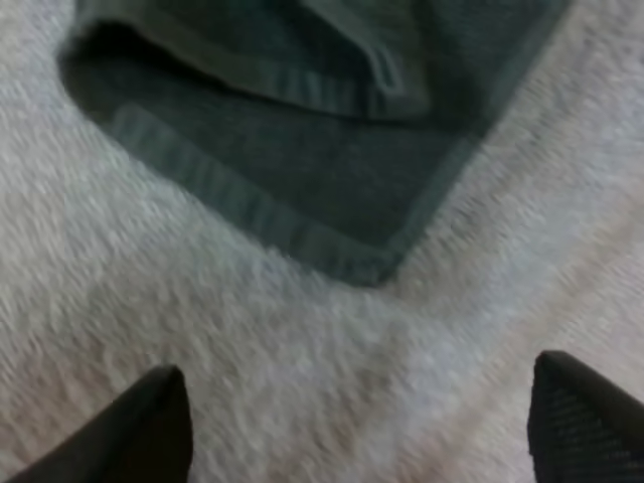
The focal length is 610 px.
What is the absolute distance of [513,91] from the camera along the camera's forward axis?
20.8cm

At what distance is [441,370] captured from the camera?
19.0 centimetres

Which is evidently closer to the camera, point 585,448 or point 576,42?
point 585,448

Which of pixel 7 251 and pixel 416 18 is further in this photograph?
pixel 416 18

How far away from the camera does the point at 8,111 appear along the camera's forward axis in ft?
0.614

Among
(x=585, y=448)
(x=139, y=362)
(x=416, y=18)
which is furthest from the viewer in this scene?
(x=416, y=18)

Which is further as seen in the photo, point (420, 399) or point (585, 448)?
point (420, 399)

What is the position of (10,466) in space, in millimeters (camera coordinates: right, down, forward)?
(-91, 60, 173)

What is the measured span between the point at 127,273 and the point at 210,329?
30 millimetres

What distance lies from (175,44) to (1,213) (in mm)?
72

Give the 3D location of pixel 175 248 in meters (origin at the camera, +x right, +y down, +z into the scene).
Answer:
(-0.048, -0.001, 0.187)

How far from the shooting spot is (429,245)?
0.643 feet

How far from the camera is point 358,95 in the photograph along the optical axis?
0.198 m

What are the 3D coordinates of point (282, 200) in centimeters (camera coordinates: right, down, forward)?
(-1.6, -1.6, 19.0)

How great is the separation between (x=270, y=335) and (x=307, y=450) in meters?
0.035

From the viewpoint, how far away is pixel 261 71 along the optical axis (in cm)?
19.6

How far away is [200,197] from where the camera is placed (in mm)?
189

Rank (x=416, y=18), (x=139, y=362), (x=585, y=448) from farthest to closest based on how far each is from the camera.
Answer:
1. (x=416, y=18)
2. (x=139, y=362)
3. (x=585, y=448)

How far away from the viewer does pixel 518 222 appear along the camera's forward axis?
0.658ft

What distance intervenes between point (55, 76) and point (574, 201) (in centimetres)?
17.0

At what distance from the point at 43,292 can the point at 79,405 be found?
0.113 feet

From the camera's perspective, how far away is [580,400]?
8.5cm
